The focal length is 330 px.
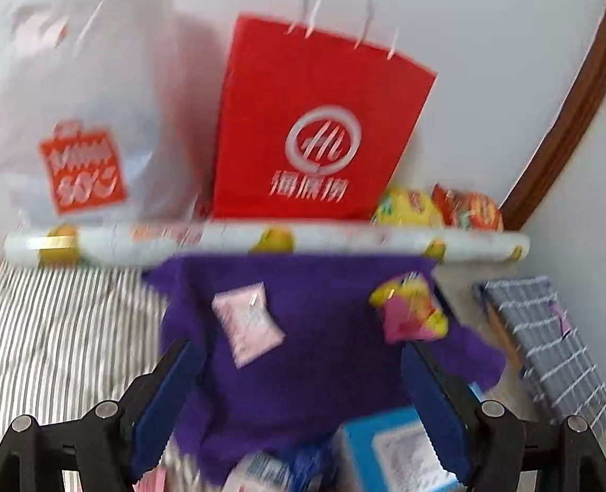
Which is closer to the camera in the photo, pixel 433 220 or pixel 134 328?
pixel 134 328

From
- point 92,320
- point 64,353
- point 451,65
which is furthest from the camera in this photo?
point 451,65

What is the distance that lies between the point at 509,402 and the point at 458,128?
1.506 ft

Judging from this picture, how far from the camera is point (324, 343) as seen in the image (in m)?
0.339

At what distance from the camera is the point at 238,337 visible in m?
0.304

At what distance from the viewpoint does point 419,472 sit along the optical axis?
20.0 cm

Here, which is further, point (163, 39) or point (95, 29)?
point (163, 39)

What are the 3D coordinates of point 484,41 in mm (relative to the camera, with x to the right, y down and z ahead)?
(291, -332, 384)

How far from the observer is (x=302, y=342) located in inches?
13.10

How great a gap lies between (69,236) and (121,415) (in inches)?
11.99

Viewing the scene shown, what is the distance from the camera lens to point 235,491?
0.194m

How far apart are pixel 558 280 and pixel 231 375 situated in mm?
726

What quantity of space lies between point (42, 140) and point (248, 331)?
0.287m

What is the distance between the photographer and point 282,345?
323 millimetres

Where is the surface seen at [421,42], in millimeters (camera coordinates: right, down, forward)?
(172, -297, 382)

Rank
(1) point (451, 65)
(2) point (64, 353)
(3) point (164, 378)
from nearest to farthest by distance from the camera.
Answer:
1. (3) point (164, 378)
2. (2) point (64, 353)
3. (1) point (451, 65)

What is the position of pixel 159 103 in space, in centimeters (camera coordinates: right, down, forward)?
(-13.1, -13.2, 25.6)

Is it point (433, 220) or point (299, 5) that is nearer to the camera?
point (299, 5)

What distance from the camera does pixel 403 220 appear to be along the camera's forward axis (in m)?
0.496

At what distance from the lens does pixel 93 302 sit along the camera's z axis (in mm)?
297

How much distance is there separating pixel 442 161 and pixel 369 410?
1.545ft

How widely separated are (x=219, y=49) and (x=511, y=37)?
46.9 cm

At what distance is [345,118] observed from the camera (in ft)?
1.099
